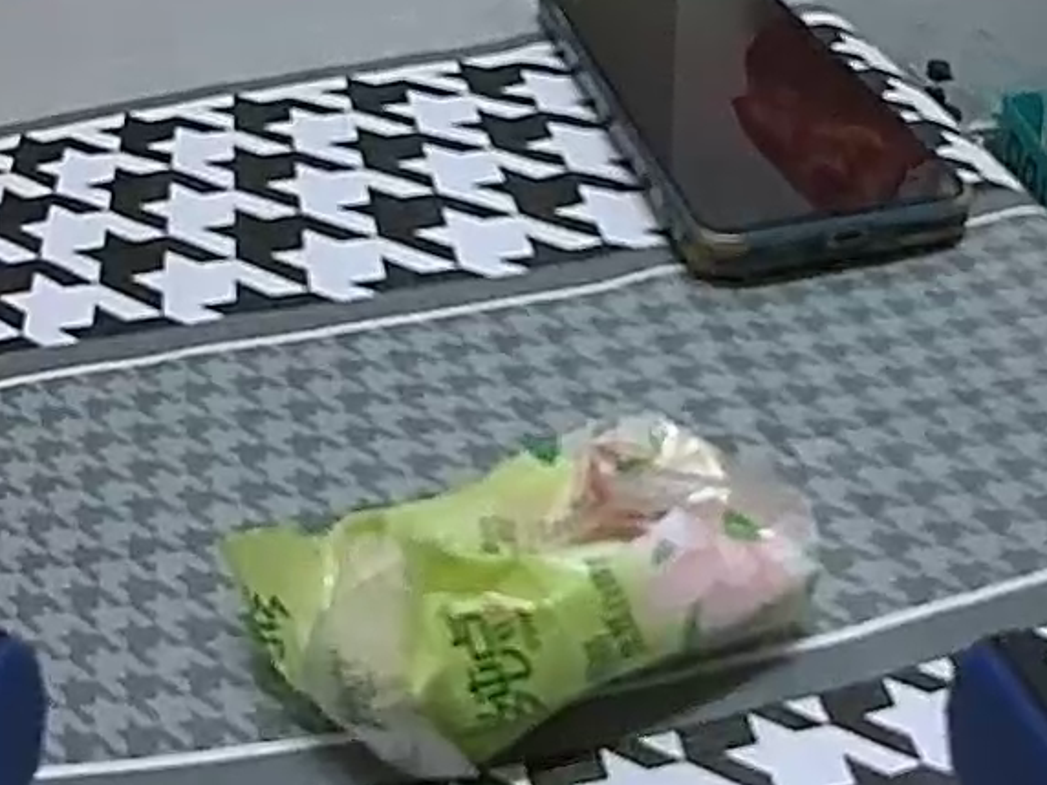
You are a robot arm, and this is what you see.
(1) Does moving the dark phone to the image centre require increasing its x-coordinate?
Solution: no
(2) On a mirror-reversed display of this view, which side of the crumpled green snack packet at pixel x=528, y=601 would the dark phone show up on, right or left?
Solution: left
